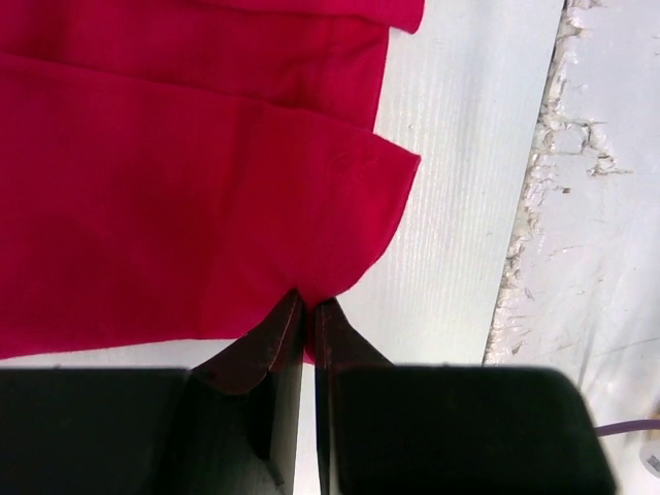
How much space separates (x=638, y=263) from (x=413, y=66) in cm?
24.3

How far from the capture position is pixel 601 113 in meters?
0.228

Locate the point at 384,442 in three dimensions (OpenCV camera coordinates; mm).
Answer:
(5, 17, 35)

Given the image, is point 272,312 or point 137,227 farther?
point 137,227

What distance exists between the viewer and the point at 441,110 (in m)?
0.189

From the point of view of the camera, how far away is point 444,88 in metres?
0.186

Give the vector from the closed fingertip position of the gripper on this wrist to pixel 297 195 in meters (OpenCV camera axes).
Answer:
(-0.006, -0.040, 0.010)

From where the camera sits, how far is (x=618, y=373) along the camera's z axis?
33.9 cm

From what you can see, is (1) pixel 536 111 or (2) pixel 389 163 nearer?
(2) pixel 389 163

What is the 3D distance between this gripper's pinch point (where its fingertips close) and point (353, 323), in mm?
63

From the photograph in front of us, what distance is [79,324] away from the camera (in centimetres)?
15.6

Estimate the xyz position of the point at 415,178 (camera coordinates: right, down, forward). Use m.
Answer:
(0.044, -0.037, 0.196)

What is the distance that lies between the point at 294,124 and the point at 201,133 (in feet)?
0.112

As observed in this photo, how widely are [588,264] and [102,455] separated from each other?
310 millimetres

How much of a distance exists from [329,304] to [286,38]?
3.87 inches

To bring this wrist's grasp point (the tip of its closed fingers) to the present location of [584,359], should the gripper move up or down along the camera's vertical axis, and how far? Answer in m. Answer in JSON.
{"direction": "down", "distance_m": 0.065}

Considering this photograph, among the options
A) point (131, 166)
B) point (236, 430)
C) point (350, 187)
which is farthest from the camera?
point (350, 187)

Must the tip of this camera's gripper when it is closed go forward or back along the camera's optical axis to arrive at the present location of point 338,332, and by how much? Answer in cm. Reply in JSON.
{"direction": "back", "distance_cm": 4.5}

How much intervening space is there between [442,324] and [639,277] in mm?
181

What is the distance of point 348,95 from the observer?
160mm

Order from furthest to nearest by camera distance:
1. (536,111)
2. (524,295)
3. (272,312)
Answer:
(524,295), (536,111), (272,312)

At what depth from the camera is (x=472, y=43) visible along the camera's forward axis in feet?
0.603

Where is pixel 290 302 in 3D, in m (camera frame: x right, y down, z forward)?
(-0.011, 0.016, 0.130)

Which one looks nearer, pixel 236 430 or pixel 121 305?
pixel 236 430

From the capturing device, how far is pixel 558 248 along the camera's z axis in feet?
0.831

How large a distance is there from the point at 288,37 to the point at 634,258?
11.42 inches

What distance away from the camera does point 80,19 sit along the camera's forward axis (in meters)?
0.125
